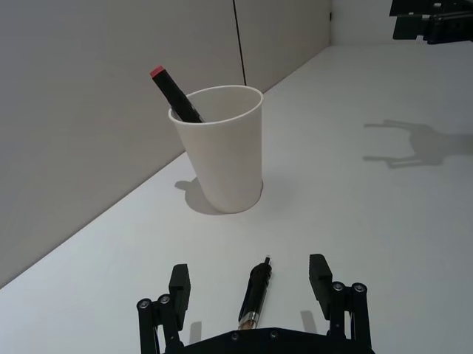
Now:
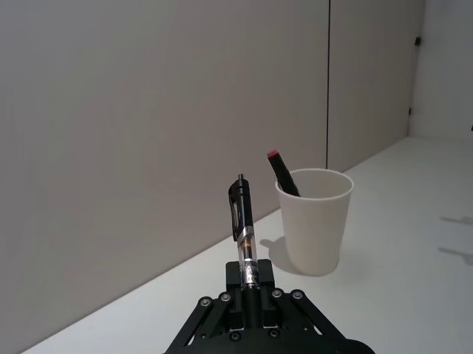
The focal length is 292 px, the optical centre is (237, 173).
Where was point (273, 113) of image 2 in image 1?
[164, 24]
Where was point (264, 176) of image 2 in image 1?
[169, 107]
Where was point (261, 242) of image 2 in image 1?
[177, 184]
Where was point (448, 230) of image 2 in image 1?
[372, 136]
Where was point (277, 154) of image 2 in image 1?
[163, 72]
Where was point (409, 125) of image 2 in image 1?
[331, 33]
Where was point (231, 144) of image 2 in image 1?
[112, 70]
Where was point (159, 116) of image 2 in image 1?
out of view
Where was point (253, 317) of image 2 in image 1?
moved
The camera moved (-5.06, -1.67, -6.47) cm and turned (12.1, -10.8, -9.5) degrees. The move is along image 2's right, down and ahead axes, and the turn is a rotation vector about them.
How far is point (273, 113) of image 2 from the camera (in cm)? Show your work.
In image 1: (164, 24)
Lens distortion: small
With the camera's turn undone = (164, 24) rotated by (-12.1, 10.8, 9.5) degrees = (242, 93)
Disparity in x = 242 - 273 = -31 px
Pixels from centre = 242 - 237 = 5 px
Depth = (focal length · move right - pixels from centre · move ahead) / disparity = (292 · (-5.06) - 5 · (-6.47)) / (-31) = (-1477.52 - (-32.35)) / (-31) = -1445.17 / (-31) = 46.6 cm
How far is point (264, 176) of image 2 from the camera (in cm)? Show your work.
In image 1: (169, 107)
Lens distortion: small
With the camera's turn undone = (169, 107) rotated by (-12.1, 10.8, 9.5) degrees = (232, 165)
Disparity in x = 232 - 264 = -32 px
Pixels from centre = 232 - 237 = -5 px
Depth = (focal length · move right - pixels from centre · move ahead) / disparity = (292 · (-5.06) - (-5) · (-6.47)) / (-32) = (-1477.52 - 32.35) / (-32) = -1509.87 / (-32) = 47.2 cm
